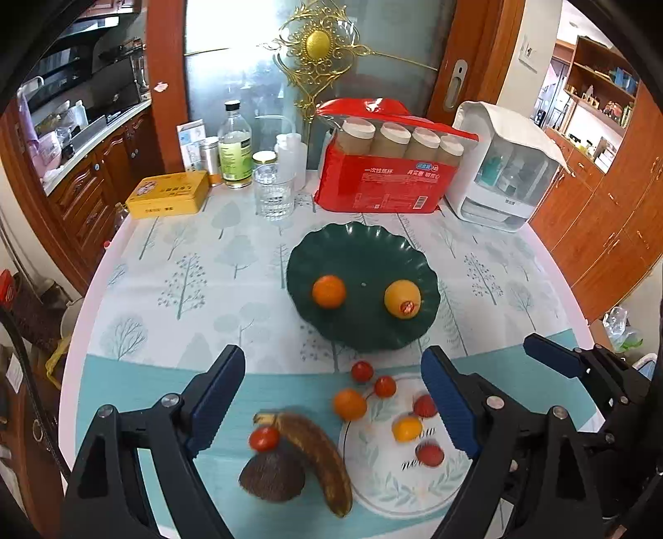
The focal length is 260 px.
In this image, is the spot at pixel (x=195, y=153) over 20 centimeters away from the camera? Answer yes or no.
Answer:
Yes.
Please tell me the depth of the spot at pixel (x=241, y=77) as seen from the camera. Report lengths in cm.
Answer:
42.3 centimeters.
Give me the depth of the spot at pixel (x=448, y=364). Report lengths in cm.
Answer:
9.4 centimeters.
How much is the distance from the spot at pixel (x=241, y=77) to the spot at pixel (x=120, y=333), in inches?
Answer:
22.9 inches.
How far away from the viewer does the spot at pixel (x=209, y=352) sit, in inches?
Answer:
12.2 inches.
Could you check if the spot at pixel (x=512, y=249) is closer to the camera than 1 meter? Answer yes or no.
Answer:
Yes.
